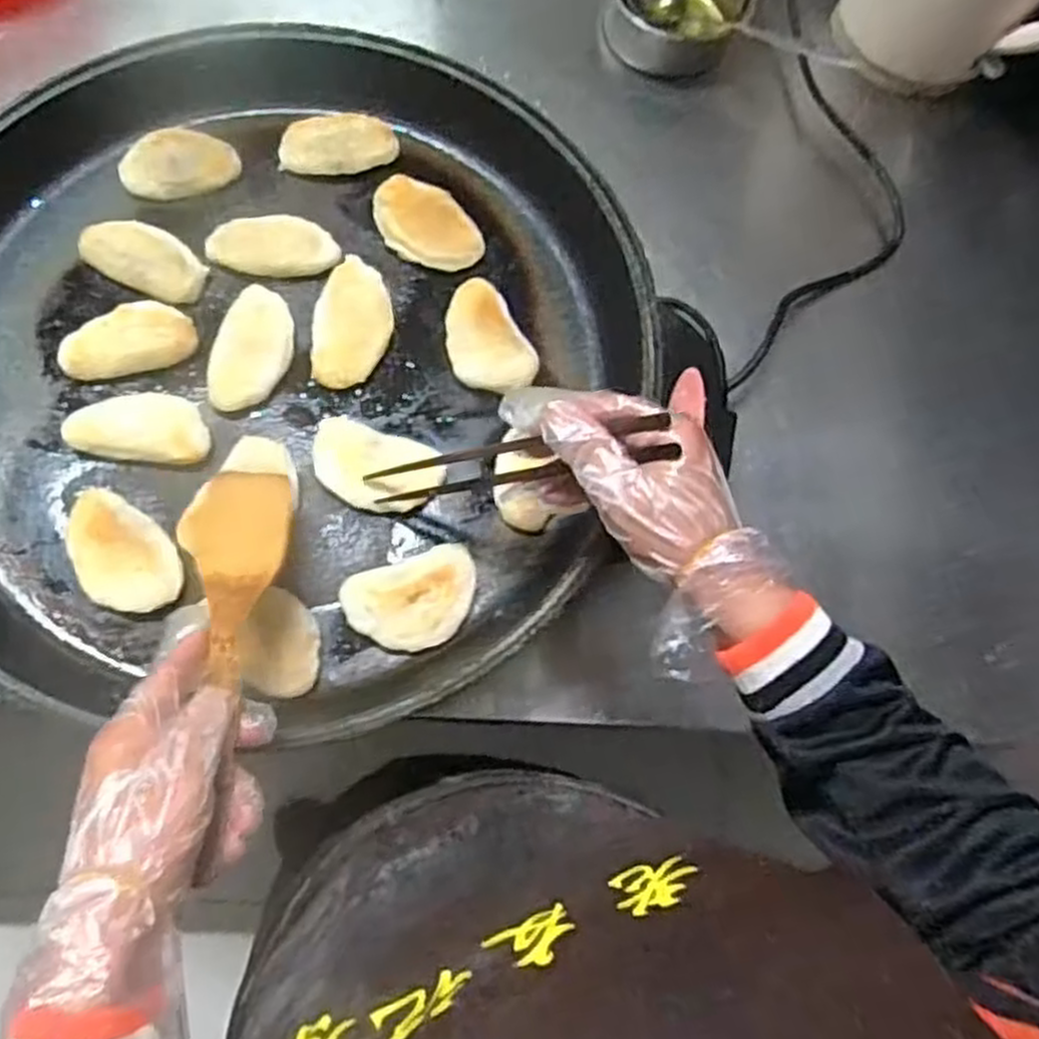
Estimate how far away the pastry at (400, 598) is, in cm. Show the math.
Endpoints: (347, 623), (477, 576)
True span ≈ 9.2 cm
Span in pixels = √((477 − 347)² + (623 − 576)²) = 138 px
Focal length ≈ 800 px
Depth = focal length × true span ÷ span in pixels = 800 × 9.2 ÷ 138 = 53.3 cm
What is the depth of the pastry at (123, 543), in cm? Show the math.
Endpoints: (117, 494), (118, 613)
True span ≈ 7.9 cm
Span in pixels = √((118 − 117)² + (613 − 494)²) = 119 px
Depth = focal length × true span ÷ span in pixels = 800 × 7.9 ÷ 119 = 53.1 cm
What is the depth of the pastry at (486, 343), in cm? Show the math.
Endpoints: (483, 278), (483, 391)
True span ≈ 8.5 cm
Span in pixels = 391 − 278 = 113 px
Depth = focal length × true span ÷ span in pixels = 800 × 8.5 ÷ 113 = 60.2 cm
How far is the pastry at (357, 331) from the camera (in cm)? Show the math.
Endpoints: (376, 269), (321, 386)
True span ≈ 9.8 cm
Span in pixels = √((376 − 321)² + (386 − 269)²) = 129 px
Depth = focal length × true span ÷ span in pixels = 800 × 9.8 ÷ 129 = 60.8 cm
